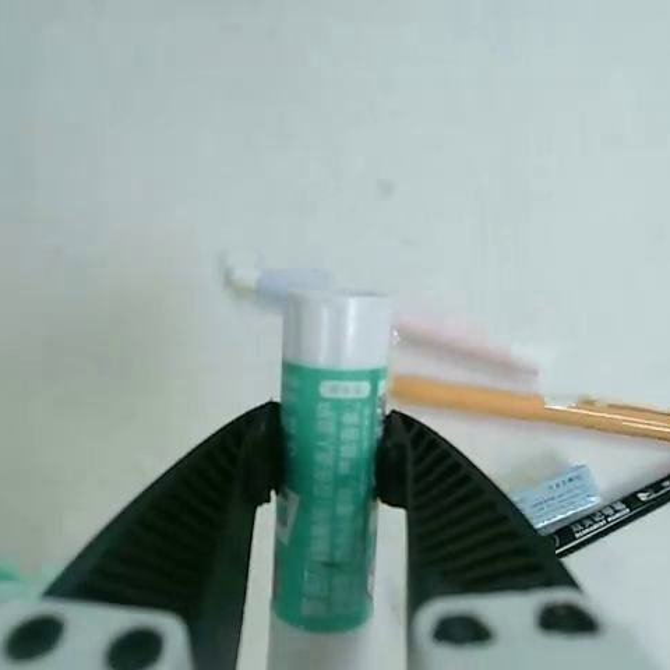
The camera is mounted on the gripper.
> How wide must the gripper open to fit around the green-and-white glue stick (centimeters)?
1.8cm
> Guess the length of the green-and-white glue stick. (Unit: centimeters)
7.1cm
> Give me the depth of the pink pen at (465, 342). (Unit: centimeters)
28.0cm
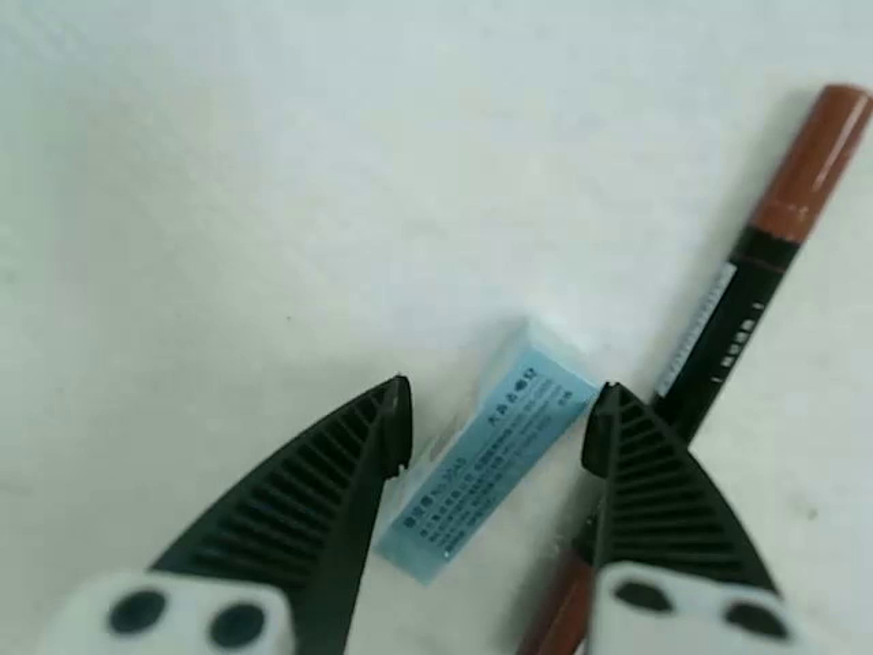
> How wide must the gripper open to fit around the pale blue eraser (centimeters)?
1.9cm
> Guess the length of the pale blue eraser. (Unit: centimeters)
6.5cm
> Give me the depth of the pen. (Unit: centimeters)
11.6cm
